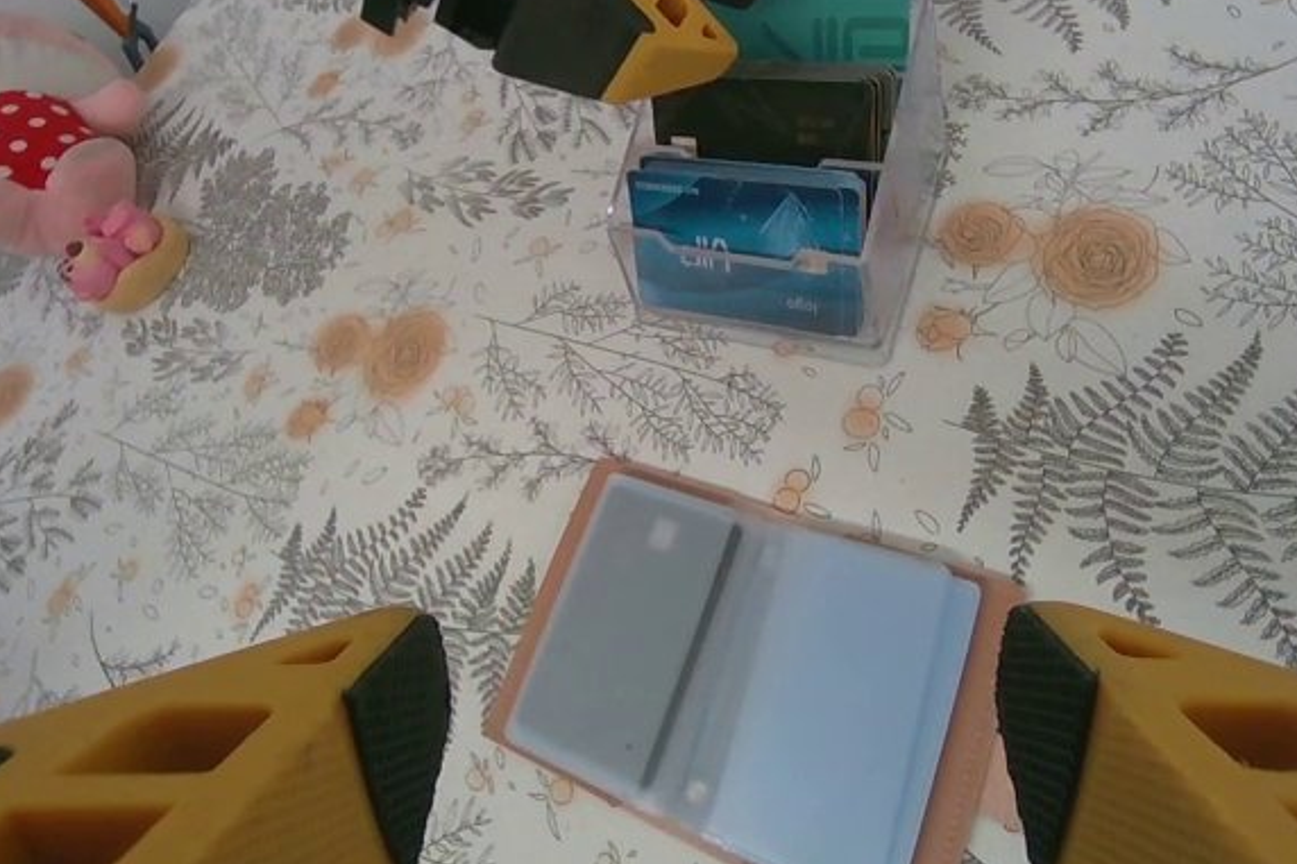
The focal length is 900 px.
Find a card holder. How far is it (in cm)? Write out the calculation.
Pixel: (751, 667)
Opposite edges: (532, 617), (989, 758)
Size in pixels = sqrt((989 - 532)^2 + (758 - 617)^2) = 478 px
True size ≈ 15.9 cm
Distance = focal length * true size / size in pixels = 900 * 15.9 / 478 = 29.9 cm
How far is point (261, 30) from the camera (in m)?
0.58
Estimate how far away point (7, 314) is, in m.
0.54
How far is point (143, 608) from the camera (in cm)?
39.6
